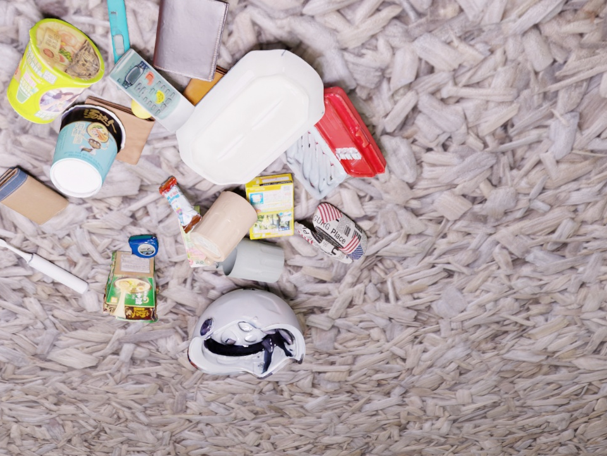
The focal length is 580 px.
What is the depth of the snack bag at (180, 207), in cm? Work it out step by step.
Edges: (164, 181), (194, 225)
True size ≈ 9.5 cm
Size in pixels = √((194 - 164)² + (225 - 181)²) = 53 px
Depth = focal length · true size / size in pixels = 580 · 9.5 / 53 = 104.0 cm
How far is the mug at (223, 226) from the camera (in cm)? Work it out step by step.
Edges: (244, 198), (201, 251)
True size ≈ 12.7 cm
Size in pixels = √((244 - 201)² + (251 - 198)²) = 68 px
Depth = focal length · true size / size in pixels = 580 · 12.7 / 68 = 108.3 cm
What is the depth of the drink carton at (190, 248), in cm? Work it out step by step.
Edges: (194, 206), (206, 266)
True size ≈ 11.9 cm
Size in pixels = √((206 - 194)² + (266 - 206)²) = 61 px
Depth = focal length · true size / size in pixels = 580 · 11.9 / 61 = 113.1 cm
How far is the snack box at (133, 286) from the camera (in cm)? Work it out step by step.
Edges: (129, 251), (129, 320)
True size ≈ 14.0 cm
Size in pixels = 320 - 251 = 69 px
Depth = focal length · true size / size in pixels = 580 · 14.0 / 69 = 117.7 cm
